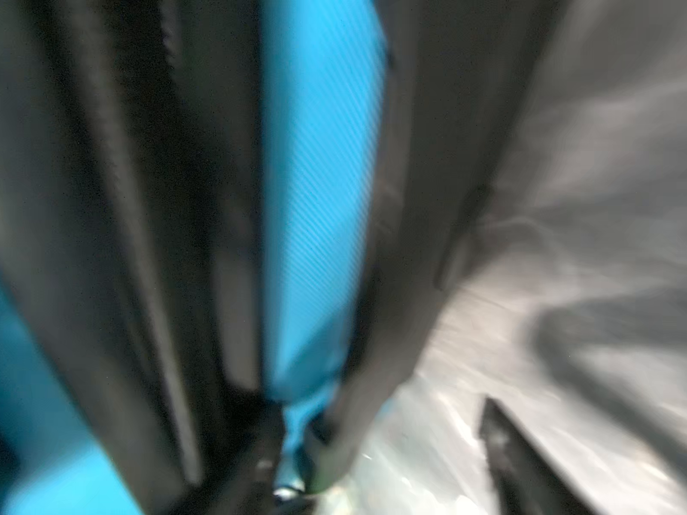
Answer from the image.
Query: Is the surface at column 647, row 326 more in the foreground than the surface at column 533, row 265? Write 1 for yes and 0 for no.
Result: 1
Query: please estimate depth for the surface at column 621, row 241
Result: 2.9 inches
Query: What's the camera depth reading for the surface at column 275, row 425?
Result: 3.4 inches
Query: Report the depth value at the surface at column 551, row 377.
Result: 3.8 inches
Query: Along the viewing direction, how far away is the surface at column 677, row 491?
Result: 2.7 inches
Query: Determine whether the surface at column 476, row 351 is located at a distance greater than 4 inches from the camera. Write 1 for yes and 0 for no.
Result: 1
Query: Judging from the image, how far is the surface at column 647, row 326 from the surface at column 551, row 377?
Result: 1.4 inches
